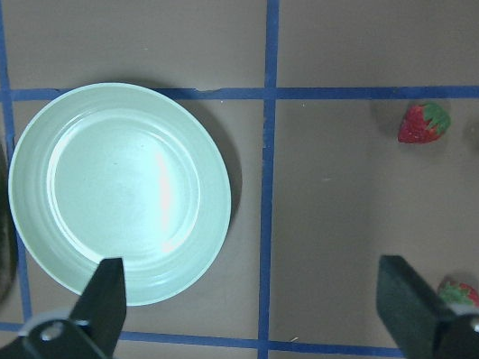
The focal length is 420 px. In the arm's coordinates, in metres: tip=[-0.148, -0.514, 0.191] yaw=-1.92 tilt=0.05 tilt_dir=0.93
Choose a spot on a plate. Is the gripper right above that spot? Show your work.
Plate: at (117, 175)
Where the gripper would land: (249, 162)
Offset right in the image: about -0.117 m
Offset up in the image: about -0.011 m
Image right, in the arm's axes = (cos(yaw), sin(yaw)) = (cos(-1.92), sin(-1.92)) = (-0.342, -0.940)
Image up, in the arm's axes = (-sin(yaw), cos(yaw)) = (0.940, -0.342)
Move = offset right * image right + offset up * image up = -0.117 * (-0.342, -0.940) + (-0.011) * (0.940, -0.342) = (0.030, 0.114) m
Goal = tip + move = (-0.148, -0.514) + (0.030, 0.114) = (-0.118, -0.400) m
Length of the move = sqrt(0.030^2 + 0.114^2) = 0.118 m
Lined up (within 0.02 m)? 0.118 >= 0.02, so no
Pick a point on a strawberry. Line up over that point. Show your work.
Strawberry: at (426, 121)
Where the gripper would land: (249, 162)
Offset right in the image: about 0.130 m
Offset up in the image: about 0.037 m
Image right, in the arm's axes = (cos(yaw), sin(yaw)) = (cos(-1.92), sin(-1.92)) = (-0.342, -0.940)
Image up, in the arm's axes = (-sin(yaw), cos(yaw)) = (0.940, -0.342)
Move = offset right * image right + offset up * image up = 0.130 * (-0.342, -0.940) + 0.037 * (0.940, -0.342) = (-0.010, -0.135) m
Goal = tip + move = (-0.148, -0.514) + (-0.010, -0.135) = (-0.158, -0.649) m
Length of the move = sqrt((-0.010)^2 + (-0.135)^2) = 0.135 m
Already lined up (within 0.02 m)? 0.135 >= 0.02, so no
